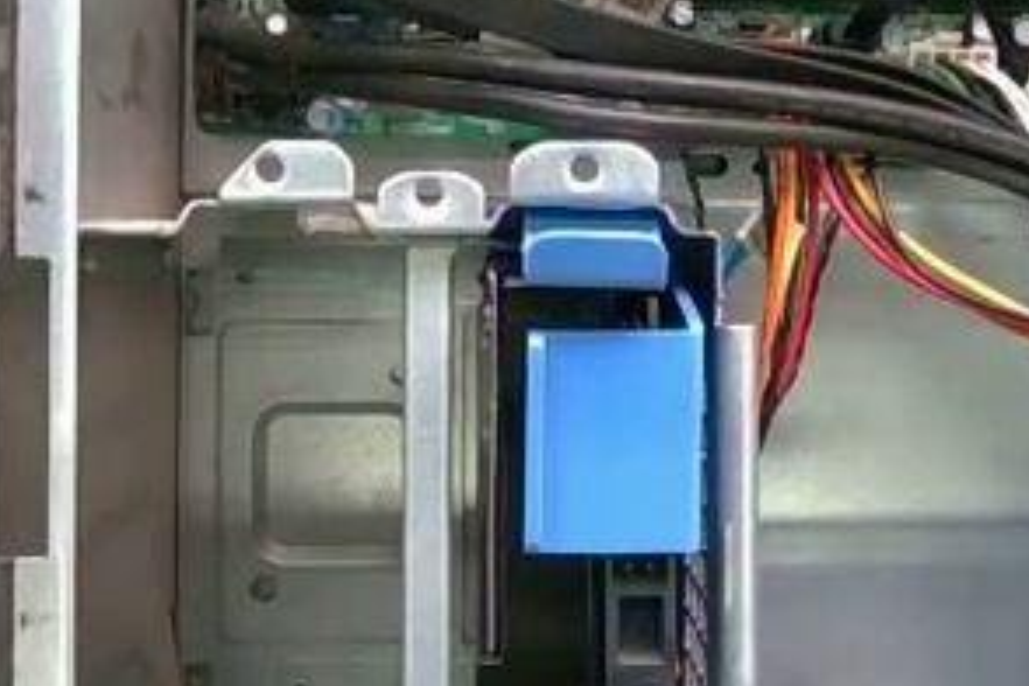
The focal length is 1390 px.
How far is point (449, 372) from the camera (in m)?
0.17
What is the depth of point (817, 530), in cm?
31.9
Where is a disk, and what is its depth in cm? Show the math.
Pixel: (614, 442)
Endpoints: (614, 327), (614, 554)
Span in the image = 554 - 327 = 227 px
Physical span ≈ 2.6 cm
Distance from the camera = focal length · physical span / span in the image = 1390 · 2.6 / 227 = 15.9 cm
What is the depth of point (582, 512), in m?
0.16
